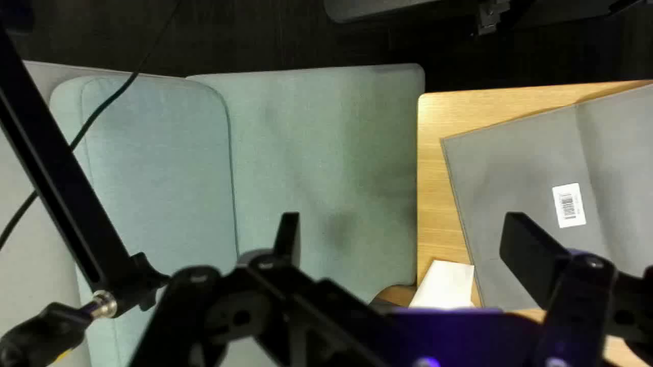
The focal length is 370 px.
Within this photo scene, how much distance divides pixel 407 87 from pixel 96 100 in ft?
1.947

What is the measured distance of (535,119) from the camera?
50.5 centimetres

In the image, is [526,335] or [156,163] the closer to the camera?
[526,335]

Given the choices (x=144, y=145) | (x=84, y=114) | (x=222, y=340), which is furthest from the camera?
(x=144, y=145)

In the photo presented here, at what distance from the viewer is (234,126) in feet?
3.071

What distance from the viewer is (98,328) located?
678 mm

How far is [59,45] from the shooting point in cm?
160.7

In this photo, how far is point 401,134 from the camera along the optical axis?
32.98 inches

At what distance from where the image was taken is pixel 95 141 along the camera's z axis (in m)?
0.595

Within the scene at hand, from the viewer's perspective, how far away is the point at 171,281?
107 mm

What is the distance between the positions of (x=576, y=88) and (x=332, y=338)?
0.548 metres

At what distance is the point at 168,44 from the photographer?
1.437 meters

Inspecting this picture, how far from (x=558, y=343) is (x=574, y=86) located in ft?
1.731

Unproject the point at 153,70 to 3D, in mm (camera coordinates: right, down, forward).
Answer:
(-692, -453, 1471)

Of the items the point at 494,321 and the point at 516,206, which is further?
the point at 516,206

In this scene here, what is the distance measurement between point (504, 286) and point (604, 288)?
0.499 m

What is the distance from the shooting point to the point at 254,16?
133.0 centimetres

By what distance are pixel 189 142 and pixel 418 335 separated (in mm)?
791

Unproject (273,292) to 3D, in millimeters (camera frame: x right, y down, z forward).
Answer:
(-15, 29, 102)

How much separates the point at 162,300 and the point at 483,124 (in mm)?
515

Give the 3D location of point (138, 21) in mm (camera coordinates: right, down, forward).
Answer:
(-761, -653, 1493)

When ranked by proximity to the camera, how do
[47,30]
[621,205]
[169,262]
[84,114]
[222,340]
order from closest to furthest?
[222,340] < [621,205] < [84,114] < [169,262] < [47,30]

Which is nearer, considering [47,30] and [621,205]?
[621,205]
